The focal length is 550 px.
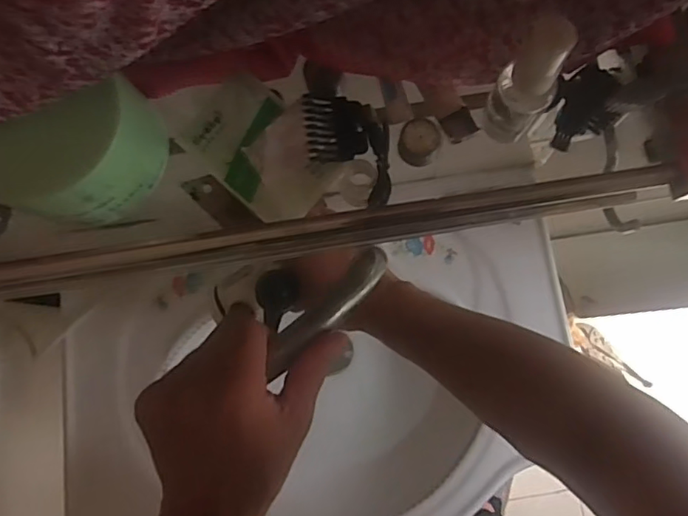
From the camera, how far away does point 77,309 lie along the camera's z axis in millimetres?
691

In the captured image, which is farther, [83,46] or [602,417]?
[602,417]

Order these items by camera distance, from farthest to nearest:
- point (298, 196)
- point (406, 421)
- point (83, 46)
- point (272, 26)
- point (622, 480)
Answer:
point (406, 421) > point (622, 480) > point (298, 196) > point (272, 26) > point (83, 46)

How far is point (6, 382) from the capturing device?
29.21 inches

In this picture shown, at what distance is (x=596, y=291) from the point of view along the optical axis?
1.335 meters

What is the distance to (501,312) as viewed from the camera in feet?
2.198

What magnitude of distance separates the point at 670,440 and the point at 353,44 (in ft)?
1.011

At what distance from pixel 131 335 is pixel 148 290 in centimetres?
5.6

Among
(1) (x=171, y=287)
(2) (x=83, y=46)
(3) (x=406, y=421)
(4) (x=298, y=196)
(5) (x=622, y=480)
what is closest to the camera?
(2) (x=83, y=46)

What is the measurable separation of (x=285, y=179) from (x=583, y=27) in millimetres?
174

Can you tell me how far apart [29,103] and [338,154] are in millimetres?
150

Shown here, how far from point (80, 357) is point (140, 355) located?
0.214 ft

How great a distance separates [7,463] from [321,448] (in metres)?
0.368

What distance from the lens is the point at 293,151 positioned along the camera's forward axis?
313 mm

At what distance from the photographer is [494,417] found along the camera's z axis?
0.443 meters

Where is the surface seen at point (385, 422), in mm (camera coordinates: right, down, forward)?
(60, 221, 783)

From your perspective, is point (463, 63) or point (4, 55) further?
point (463, 63)

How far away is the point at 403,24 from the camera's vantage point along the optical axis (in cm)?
28.4

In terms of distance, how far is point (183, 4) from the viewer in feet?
0.671

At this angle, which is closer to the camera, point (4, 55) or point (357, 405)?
point (4, 55)

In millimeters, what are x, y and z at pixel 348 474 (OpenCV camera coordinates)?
(10, 282, 765)

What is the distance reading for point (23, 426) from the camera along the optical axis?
738 mm

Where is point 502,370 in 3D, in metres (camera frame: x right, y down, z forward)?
(0.127, 0.088, 0.441)
